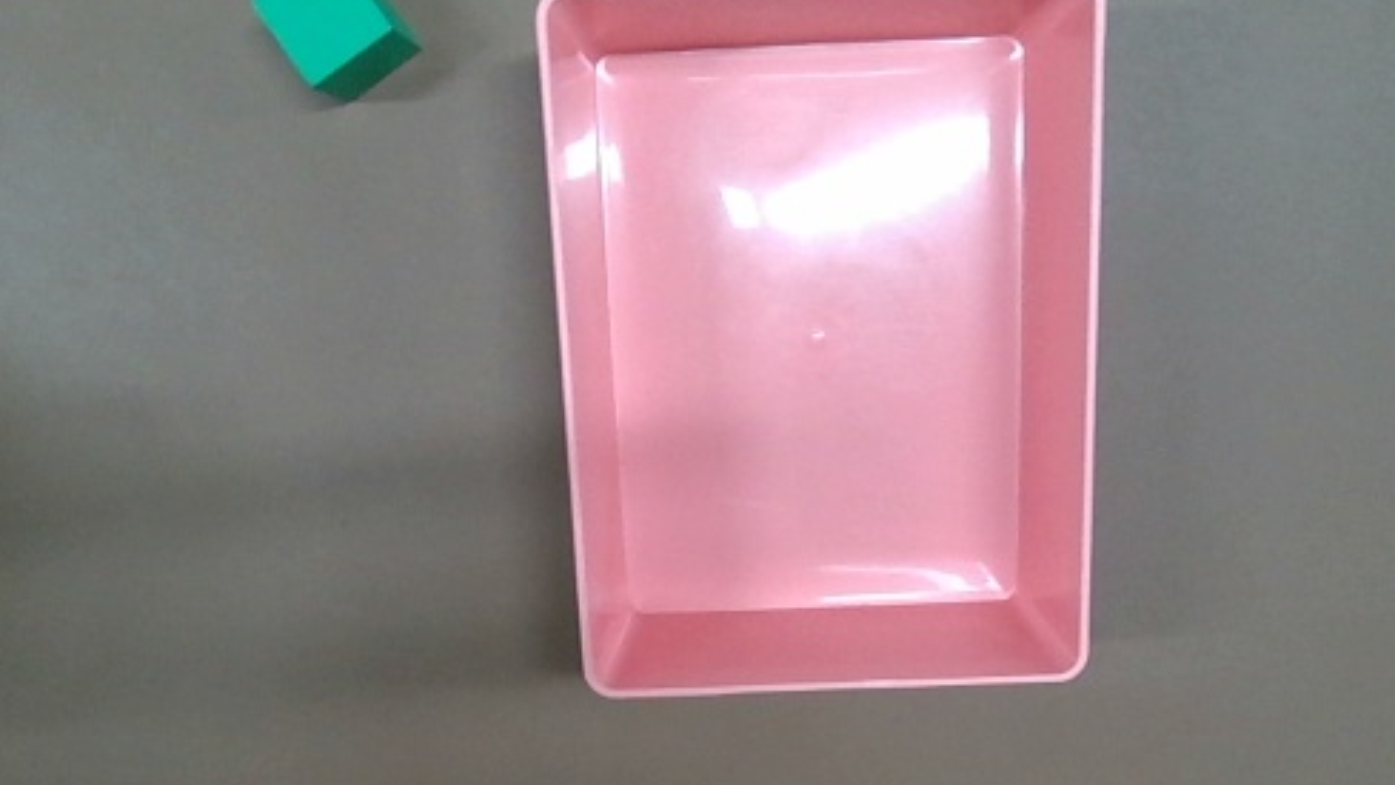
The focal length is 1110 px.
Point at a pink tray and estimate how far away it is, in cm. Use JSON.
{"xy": [825, 181], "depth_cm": 57.5}
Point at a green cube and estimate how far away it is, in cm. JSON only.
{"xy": [323, 9], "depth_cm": 51.4}
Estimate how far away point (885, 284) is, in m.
0.59
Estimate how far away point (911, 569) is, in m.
0.62
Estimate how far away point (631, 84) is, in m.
0.56
